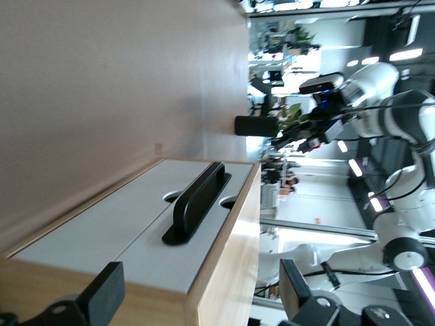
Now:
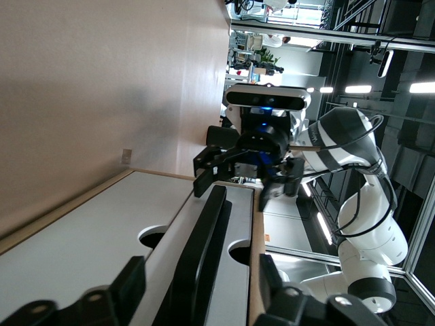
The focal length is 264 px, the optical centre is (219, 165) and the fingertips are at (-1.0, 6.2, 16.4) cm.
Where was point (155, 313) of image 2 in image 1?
[167, 230]
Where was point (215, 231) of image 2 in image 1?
[210, 189]
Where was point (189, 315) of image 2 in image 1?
[182, 228]
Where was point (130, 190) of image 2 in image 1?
[160, 171]
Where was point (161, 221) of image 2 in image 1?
[180, 188]
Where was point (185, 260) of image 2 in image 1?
[181, 200]
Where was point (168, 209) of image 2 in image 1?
[186, 181]
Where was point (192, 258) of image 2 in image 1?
[185, 199]
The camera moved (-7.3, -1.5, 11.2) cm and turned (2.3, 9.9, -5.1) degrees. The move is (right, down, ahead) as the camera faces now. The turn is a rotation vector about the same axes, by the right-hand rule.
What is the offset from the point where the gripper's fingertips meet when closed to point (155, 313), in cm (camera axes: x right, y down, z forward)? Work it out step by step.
Match in image 1: (167, 230)
Lens distortion: small
With the camera's turn undone = (167, 230) rotated by (-2.3, -9.9, 5.1) degrees = (110, 238)
Parallax in y = 238 − 313 = -75 px
Pixels from centre = 238 − 165 = 73 px
Depth = (focal length × move down − pixels from centre × move ahead) ÷ parallax = (264 × (-1.5) − 73 × 11.2) ÷ (-75) = (-396 − 817.6) ÷ (-75) = -1213.6 ÷ (-75) = 16.2 cm
Right of the camera = (x − centre x) × depth ÷ focal length = (155 − 219) × 16.2 ÷ 264 = -3.9 cm
Down from the camera = (y − centre y) × depth ÷ focal length = (313 − 165) × 16.2 ÷ 264 = 9.1 cm
Offset = (right, down, depth) − fingertips = (-3.9, 9.1, 16.2) − (-1.0, 6.2, 16.4) = (-2.9, 2.9, -0.2) cm
Between the fingers? no
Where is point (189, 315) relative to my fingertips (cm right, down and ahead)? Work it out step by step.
Match in image 1: (182, 228)
Lens distortion: small
With the camera's turn undone = (182, 228) rotated by (-2.3, -9.9, 5.1) degrees = (127, 236)
Parallax in y = 236 − 315 = -79 px
Pixels from centre = 236 − 165 = 71 px
Depth = (focal length × move down − pixels from centre × move ahead) ÷ parallax = (264 × (-1.5) − 71 × 11.2) ÷ (-79) = (-396 − 795.2) ÷ (-79) = -1191.2 ÷ (-79) = 15.1 cm
Right of the camera = (x − centre x) × depth ÷ focal length = (189 − 219) × 15.1 ÷ 264 = -1.7 cm
Down from the camera = (y − centre y) × depth ÷ focal length = (315 − 165) × 15.1 ÷ 264 = 8.6 cm
Offset = (right, down, depth) − fingertips = (-1.7, 8.6, 15.1) − (-1.0, 6.2, 16.4) = (-0.7, 2.4, -1.3) cm
Between the fingers? no
